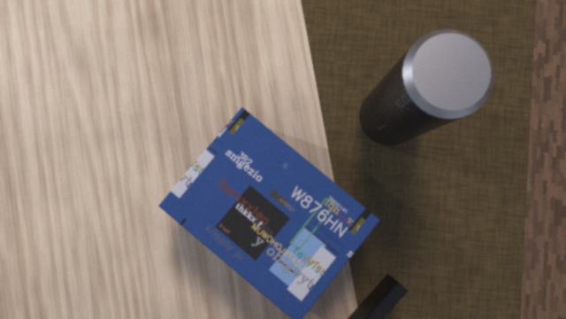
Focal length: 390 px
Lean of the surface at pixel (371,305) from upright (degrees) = 1
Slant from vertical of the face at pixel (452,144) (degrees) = 90
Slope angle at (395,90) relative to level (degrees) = 90
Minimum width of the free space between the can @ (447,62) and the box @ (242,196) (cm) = 5.6
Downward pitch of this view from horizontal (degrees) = 85
